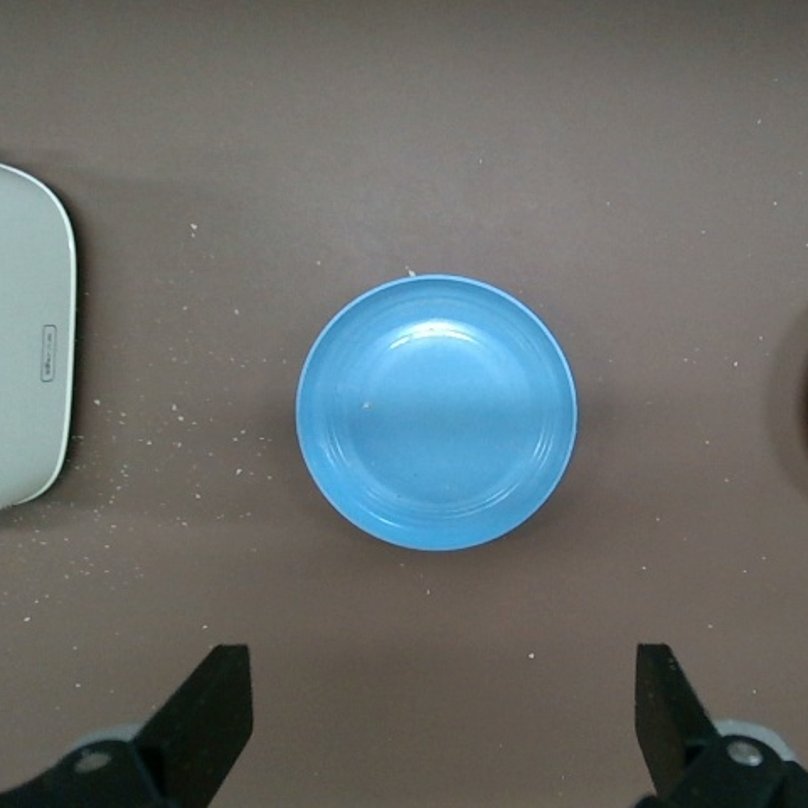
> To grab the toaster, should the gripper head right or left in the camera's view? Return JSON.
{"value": "left"}
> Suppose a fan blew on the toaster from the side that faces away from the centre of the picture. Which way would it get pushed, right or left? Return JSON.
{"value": "right"}
